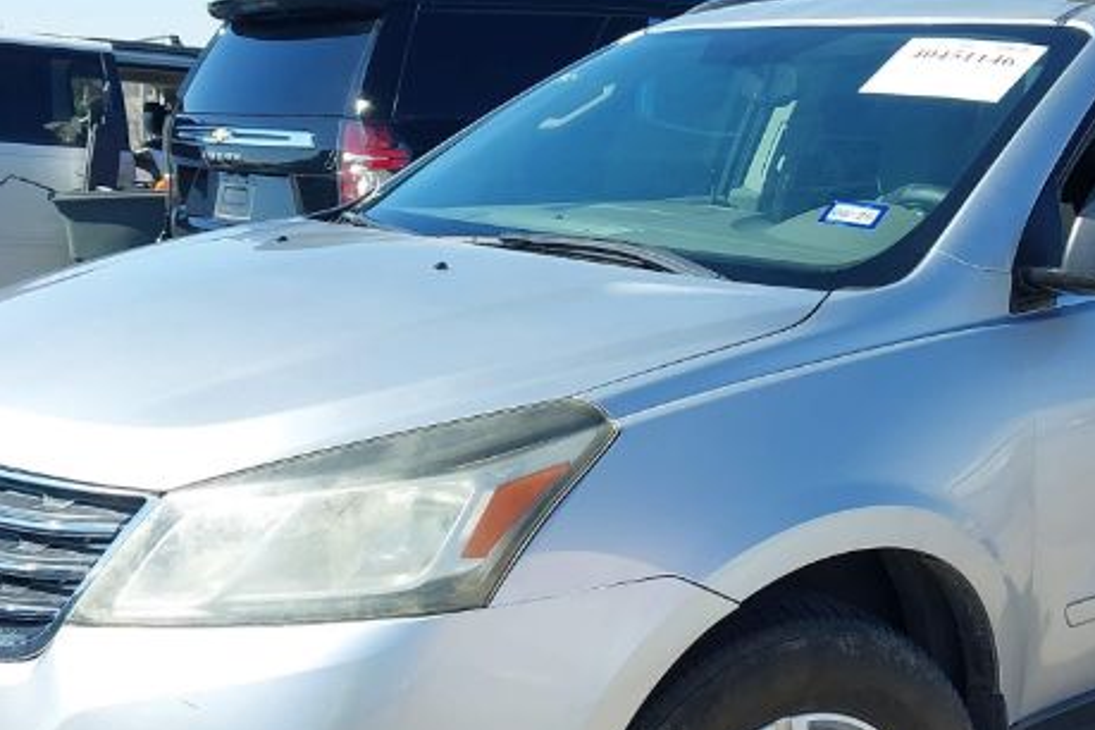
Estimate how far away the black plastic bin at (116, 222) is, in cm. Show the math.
Edges: (65, 228), (167, 204)
Real size ≈ 35.7 cm
Size in pixels = √((167 - 65)² + (228 - 204)²) = 105 px
Focal length ≈ 1690 px
Depth = focal length · real size / size in pixels = 1690 · 35.7 / 105 = 574.6 cm
